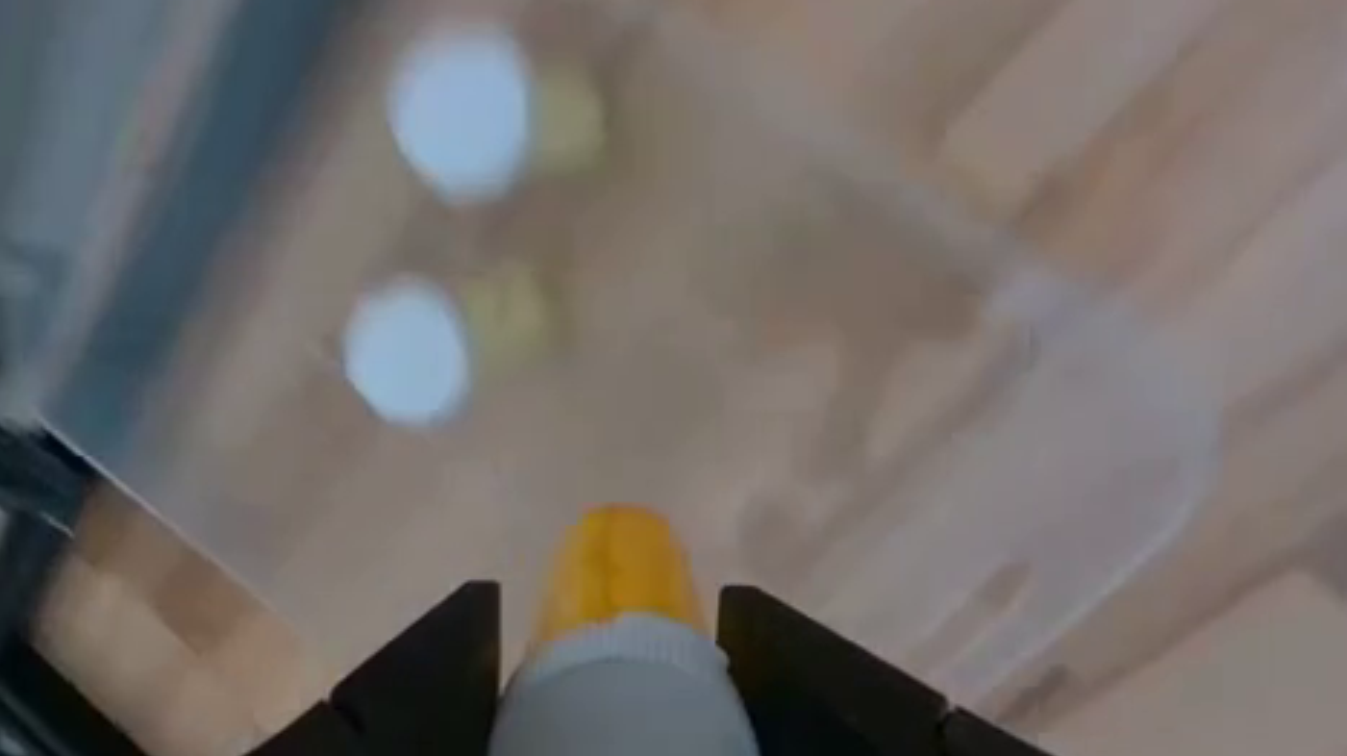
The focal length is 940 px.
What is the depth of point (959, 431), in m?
0.210
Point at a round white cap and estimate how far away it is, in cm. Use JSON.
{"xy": [405, 333], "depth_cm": 17.9}
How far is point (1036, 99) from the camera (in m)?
0.183
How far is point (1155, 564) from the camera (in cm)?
20.7
